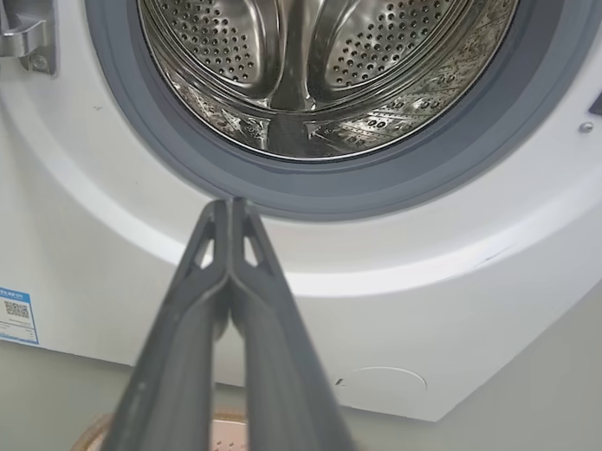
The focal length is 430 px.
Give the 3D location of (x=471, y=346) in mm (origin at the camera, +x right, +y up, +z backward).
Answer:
(181, -130, -502)

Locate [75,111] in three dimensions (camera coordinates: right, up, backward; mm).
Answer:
(-181, 92, -319)

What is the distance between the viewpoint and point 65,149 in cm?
34.1

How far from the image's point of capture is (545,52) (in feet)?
1.00

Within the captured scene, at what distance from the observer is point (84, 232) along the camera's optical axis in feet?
1.25

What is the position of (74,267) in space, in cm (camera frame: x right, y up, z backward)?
(-23.0, -4.4, -41.3)

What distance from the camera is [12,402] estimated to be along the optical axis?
0.49 metres

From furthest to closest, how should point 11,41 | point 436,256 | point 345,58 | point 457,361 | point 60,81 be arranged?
1. point 345,58
2. point 457,361
3. point 436,256
4. point 60,81
5. point 11,41

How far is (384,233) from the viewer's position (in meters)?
0.41

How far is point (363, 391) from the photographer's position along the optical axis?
572 millimetres

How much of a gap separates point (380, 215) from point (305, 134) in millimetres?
338

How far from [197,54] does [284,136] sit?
0.20 metres

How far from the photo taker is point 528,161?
36.5 centimetres

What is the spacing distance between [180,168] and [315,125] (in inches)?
16.38

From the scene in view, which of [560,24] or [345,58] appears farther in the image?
[345,58]

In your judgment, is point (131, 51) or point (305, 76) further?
point (305, 76)

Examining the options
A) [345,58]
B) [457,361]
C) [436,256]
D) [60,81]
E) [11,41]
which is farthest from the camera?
[345,58]

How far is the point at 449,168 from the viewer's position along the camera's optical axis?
36.5cm

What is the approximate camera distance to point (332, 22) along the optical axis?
0.65m

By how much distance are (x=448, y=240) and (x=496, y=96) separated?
0.14 meters

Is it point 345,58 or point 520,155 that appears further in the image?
point 345,58

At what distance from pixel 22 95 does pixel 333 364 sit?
431 millimetres

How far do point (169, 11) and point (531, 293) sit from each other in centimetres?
61.1
